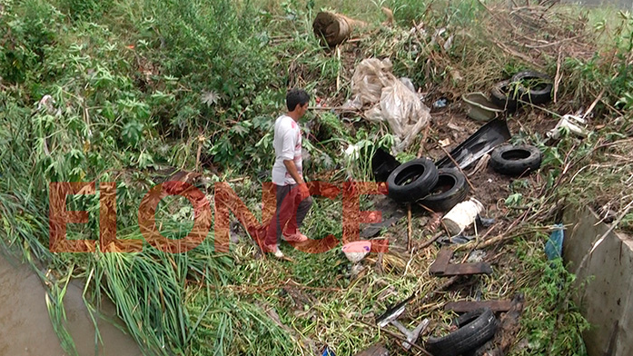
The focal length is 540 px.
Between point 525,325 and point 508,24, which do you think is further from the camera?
point 508,24

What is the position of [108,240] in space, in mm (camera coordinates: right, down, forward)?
(-1788, 536, 4734)

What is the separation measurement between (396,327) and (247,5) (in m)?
4.34

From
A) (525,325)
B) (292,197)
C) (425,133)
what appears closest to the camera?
(525,325)

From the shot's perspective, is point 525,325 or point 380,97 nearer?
point 525,325

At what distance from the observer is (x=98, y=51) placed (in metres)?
6.30

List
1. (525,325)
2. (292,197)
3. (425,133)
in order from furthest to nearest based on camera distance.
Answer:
(425,133) → (292,197) → (525,325)

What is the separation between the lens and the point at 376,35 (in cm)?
702

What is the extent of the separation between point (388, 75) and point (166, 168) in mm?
2708

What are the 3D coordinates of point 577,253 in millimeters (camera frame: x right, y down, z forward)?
(1991, 579, 4093)

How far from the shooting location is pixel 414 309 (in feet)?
13.8

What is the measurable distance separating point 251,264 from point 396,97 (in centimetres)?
254

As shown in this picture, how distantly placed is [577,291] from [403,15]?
15.0 ft

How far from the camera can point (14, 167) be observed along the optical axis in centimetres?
542

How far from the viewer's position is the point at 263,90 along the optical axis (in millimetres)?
6220

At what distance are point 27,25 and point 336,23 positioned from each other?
3.82 meters

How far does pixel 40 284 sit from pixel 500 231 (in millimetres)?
3931

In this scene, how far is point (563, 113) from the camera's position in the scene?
5565 millimetres

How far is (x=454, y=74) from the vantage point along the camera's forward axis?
6332 mm

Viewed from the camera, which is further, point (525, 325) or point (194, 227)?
point (194, 227)

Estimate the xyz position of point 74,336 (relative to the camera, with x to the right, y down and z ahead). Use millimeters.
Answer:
(-1888, 1235, 4291)

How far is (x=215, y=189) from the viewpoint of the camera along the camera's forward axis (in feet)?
18.0

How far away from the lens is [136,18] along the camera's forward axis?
7.20m
